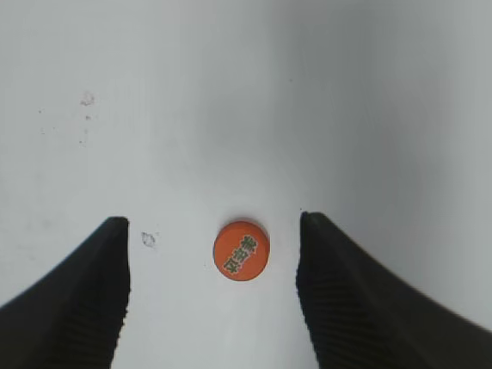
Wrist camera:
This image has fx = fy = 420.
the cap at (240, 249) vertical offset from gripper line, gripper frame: Down 5.8 centimeters
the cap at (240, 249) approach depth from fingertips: 7.7 centimeters
